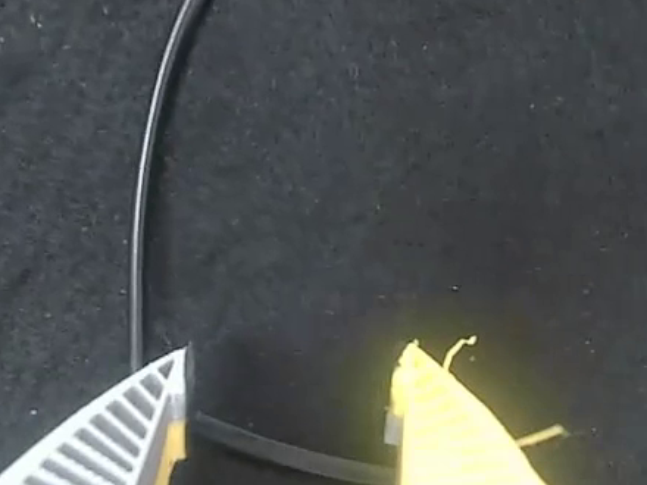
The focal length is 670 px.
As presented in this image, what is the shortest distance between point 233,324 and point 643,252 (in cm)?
10.9

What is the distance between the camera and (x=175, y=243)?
14.4 cm

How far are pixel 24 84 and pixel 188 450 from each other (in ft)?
0.280

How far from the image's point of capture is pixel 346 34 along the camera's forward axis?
0.164 meters

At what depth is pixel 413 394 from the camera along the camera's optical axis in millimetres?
117

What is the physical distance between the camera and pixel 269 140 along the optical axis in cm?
15.5

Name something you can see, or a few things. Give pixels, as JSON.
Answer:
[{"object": "black cable", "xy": [147, 153]}]

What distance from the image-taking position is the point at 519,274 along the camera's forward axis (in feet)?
0.558

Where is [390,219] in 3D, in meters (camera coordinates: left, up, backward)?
(-0.016, 0.005, -0.161)

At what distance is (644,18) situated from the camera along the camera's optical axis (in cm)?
19.2

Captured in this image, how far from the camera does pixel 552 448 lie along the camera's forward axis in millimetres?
166

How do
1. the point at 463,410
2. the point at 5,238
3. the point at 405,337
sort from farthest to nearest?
the point at 405,337 → the point at 5,238 → the point at 463,410

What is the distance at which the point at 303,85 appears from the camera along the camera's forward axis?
0.159 meters

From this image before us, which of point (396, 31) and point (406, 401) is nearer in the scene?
point (406, 401)

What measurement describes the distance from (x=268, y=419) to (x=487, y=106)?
9.4 cm

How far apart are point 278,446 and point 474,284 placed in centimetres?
6.1

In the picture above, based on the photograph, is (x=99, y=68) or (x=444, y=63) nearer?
(x=99, y=68)

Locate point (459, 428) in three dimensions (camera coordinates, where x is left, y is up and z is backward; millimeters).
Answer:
(-21, -29, -107)
